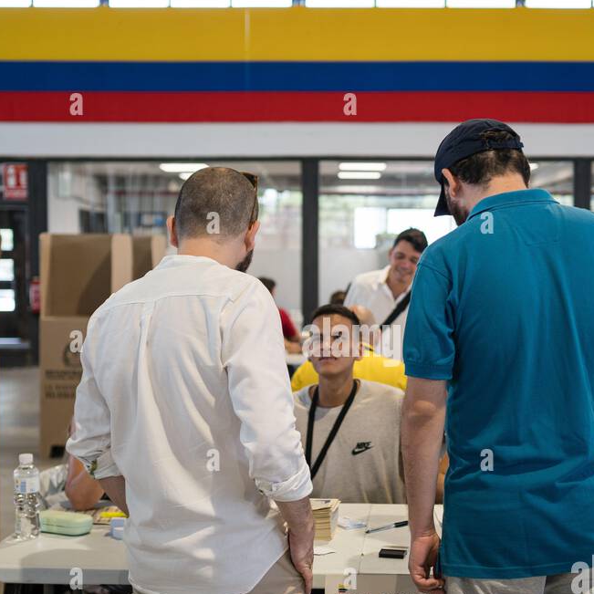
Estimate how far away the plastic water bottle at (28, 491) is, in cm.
275.8
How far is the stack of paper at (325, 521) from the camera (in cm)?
260.5
